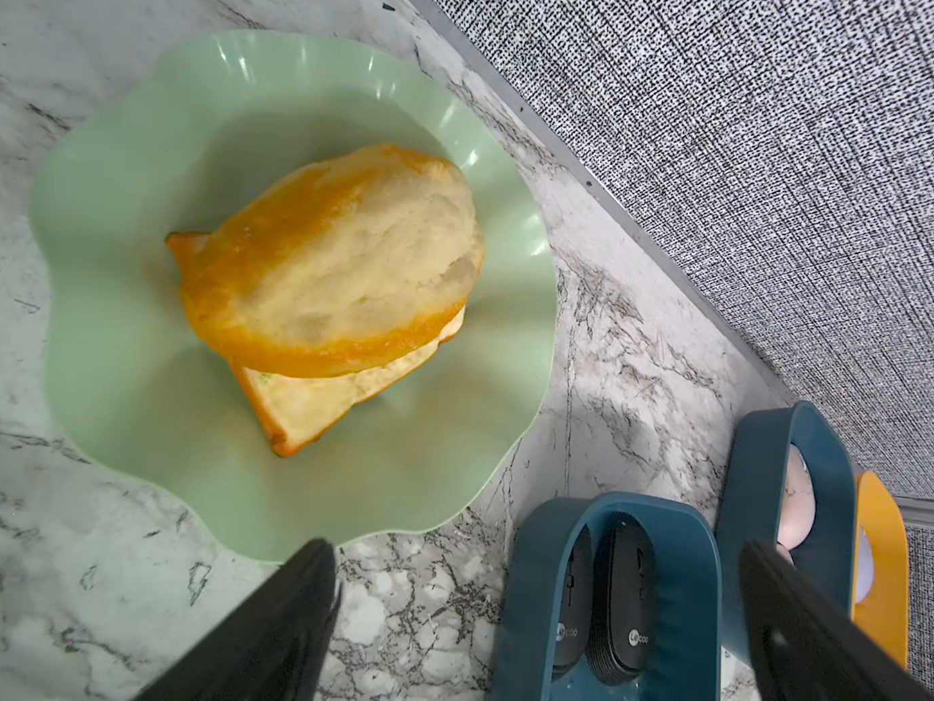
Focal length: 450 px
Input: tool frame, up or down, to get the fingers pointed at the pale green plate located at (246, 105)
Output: For pointing at the pale green plate located at (246, 105), the required vertical shift in the tool frame is up.
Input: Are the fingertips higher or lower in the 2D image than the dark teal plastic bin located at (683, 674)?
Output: In the 2D image, the fingertips appear higher than the dark teal plastic bin located at (683, 674).
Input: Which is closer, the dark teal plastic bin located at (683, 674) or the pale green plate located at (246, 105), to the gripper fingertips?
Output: Looking at the dark teal plastic bin located at (683, 674) and the pale green plate, the one closer to the robot's fingers is the pale green plate.
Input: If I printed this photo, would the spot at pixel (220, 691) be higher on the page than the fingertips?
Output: No.
